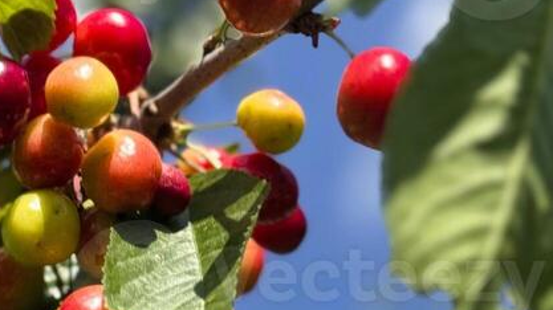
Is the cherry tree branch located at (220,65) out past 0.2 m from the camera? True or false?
True
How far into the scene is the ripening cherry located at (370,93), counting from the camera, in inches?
15.3 in
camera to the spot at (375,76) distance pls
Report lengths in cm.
38.8 cm
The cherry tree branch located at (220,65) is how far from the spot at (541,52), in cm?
11.8 cm
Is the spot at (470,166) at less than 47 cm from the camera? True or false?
True
